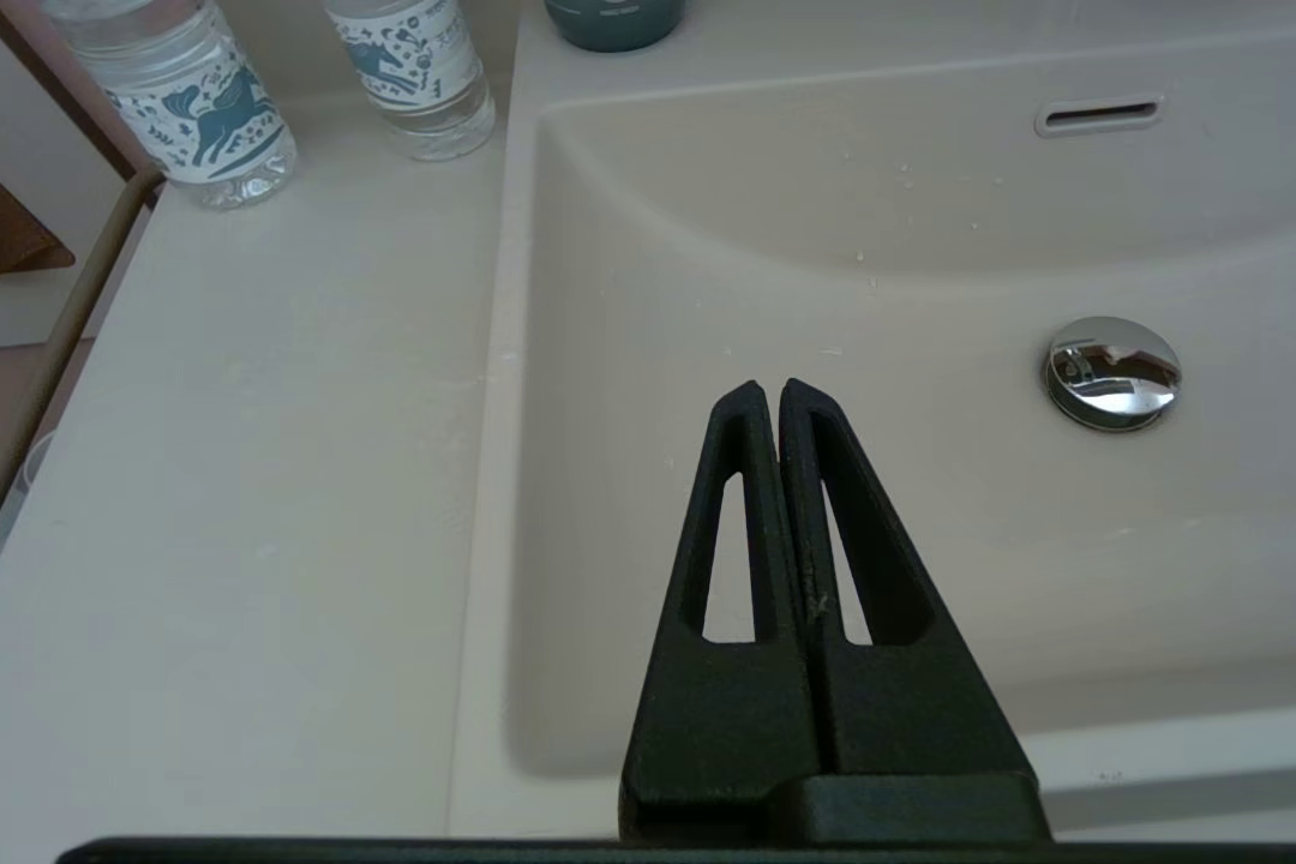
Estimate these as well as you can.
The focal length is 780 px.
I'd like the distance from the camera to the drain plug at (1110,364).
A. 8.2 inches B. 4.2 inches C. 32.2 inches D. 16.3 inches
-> D
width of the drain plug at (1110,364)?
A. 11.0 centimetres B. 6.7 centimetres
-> B
